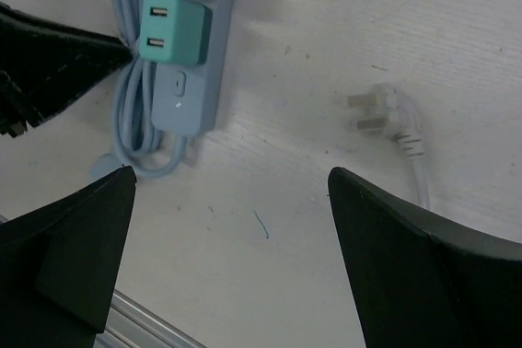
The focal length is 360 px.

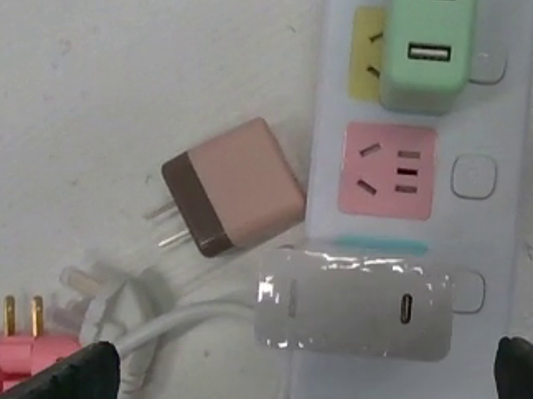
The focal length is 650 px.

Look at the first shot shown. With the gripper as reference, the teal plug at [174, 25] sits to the left.
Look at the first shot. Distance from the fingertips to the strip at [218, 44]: 13.9 centimeters.
